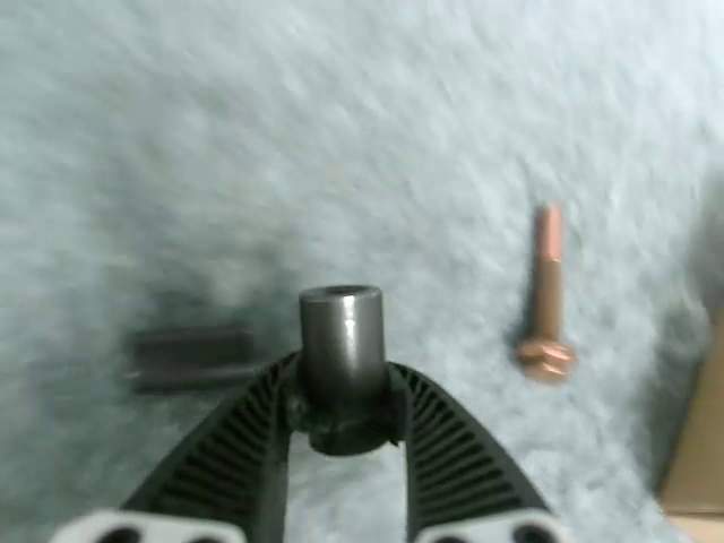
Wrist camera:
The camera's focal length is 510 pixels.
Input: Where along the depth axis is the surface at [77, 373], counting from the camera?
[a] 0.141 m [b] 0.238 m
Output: a
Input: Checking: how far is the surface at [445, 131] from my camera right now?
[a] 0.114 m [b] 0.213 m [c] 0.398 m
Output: b
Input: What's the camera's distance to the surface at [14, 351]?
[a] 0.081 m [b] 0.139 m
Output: b
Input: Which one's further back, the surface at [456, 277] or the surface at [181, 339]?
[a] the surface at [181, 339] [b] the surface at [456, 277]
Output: b
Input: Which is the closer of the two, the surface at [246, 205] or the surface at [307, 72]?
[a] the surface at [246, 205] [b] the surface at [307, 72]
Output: a
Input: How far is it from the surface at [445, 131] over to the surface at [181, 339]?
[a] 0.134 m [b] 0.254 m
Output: a
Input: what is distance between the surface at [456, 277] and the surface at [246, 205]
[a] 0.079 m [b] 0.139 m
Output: a
